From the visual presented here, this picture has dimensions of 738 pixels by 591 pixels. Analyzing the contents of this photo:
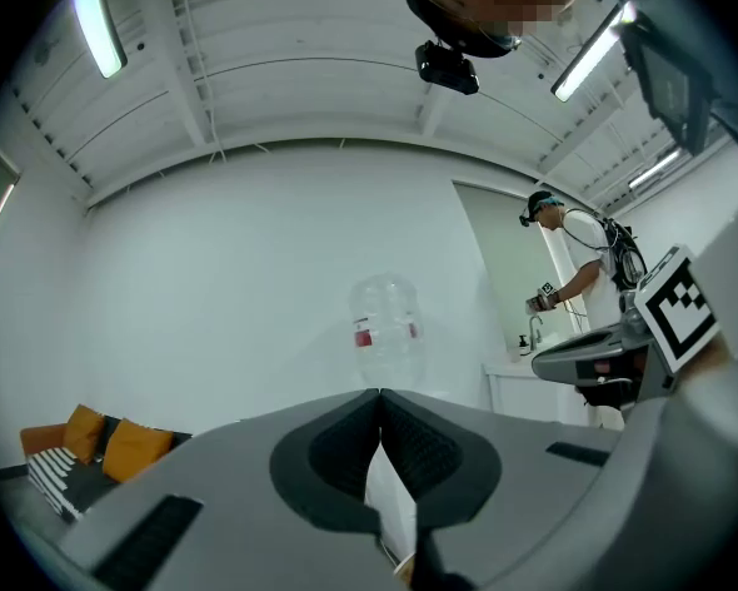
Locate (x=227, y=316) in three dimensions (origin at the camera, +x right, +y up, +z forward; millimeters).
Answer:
(-805, -118, 935)

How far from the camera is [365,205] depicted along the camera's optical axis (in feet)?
4.125

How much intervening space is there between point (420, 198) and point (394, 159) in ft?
1.611

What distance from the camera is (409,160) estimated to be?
1.482 m

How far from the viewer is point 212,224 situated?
106.5cm

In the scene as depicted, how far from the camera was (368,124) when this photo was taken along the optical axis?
131.4cm

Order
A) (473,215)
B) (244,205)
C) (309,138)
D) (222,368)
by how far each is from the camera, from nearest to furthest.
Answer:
(222,368)
(244,205)
(309,138)
(473,215)

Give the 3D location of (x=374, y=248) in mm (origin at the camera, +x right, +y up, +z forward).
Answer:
(35, 296, 1170)

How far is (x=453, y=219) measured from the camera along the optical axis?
4.417 ft

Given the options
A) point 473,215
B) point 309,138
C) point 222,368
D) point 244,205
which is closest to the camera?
point 222,368

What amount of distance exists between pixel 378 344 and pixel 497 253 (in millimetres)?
1436

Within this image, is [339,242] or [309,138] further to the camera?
[309,138]

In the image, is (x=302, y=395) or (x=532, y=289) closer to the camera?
(x=302, y=395)

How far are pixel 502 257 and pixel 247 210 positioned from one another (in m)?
2.053

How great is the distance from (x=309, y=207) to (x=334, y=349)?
0.943 meters

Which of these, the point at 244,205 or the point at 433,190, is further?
the point at 433,190

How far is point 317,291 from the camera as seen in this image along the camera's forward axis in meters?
1.048

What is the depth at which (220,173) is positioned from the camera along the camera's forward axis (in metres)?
1.192

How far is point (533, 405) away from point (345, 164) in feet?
6.758

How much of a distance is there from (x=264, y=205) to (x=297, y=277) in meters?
0.612

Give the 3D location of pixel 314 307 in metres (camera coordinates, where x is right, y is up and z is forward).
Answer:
(-0.300, -0.066, 1.022)

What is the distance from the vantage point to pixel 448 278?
1.190m

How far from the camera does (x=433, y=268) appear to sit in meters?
1.192
